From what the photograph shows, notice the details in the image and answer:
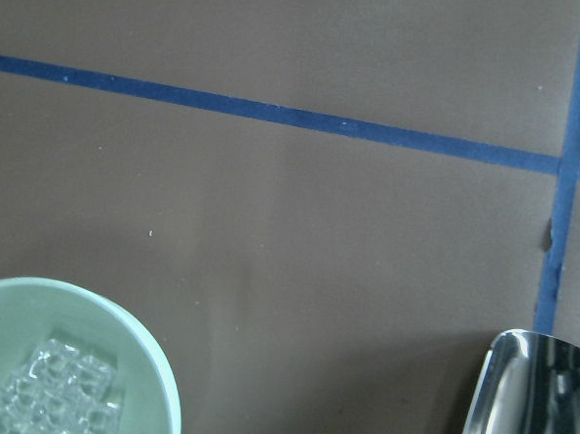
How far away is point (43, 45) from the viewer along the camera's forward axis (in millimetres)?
270

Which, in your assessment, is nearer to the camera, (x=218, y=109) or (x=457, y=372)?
(x=457, y=372)

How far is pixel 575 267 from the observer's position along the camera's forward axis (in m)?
0.239

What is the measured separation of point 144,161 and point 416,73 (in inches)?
6.34

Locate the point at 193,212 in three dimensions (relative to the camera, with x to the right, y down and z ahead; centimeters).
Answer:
(-5.3, -0.3, 25.2)

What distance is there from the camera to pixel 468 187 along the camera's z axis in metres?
0.247

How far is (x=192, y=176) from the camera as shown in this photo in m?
0.255

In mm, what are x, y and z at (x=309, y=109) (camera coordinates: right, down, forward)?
(11, -61, 257)

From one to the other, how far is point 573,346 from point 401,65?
6.81 inches

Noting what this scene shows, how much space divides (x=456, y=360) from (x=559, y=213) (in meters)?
0.096

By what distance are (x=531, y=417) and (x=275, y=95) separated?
0.689ft

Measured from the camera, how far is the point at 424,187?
0.814 feet

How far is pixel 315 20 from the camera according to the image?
26.3 cm

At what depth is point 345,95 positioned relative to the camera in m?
0.257

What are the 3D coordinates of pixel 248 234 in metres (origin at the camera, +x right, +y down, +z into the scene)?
(-0.023, 0.010, 0.249)

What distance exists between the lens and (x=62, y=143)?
0.856 ft

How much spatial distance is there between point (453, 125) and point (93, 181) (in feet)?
0.670

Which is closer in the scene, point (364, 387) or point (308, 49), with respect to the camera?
point (364, 387)

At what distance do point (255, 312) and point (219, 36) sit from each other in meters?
0.159

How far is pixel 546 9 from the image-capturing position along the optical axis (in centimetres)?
25.7
